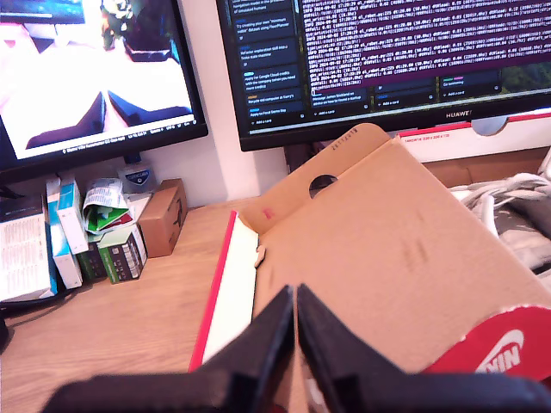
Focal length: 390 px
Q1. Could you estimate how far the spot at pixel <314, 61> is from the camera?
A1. 47.5 cm from the camera.

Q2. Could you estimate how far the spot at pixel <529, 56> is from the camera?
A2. 47.0 cm from the camera.

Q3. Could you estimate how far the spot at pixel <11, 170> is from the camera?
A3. 45.6 cm from the camera.

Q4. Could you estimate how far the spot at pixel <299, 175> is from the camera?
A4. 49.0 cm from the camera.

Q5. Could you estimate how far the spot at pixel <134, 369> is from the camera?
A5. 33.3 cm from the camera.

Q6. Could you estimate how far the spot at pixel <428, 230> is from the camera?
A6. 26.7 cm from the camera.

